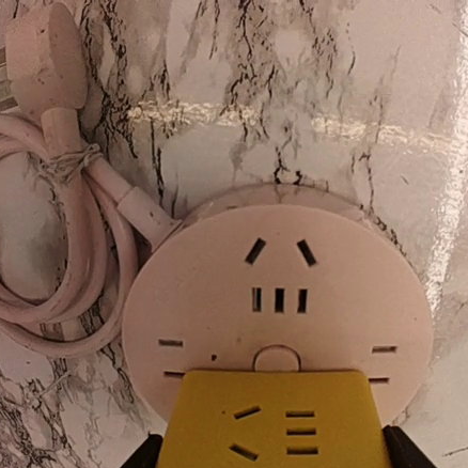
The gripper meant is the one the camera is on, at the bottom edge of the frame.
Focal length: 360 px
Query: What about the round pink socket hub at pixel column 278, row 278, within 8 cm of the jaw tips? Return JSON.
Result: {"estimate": true}
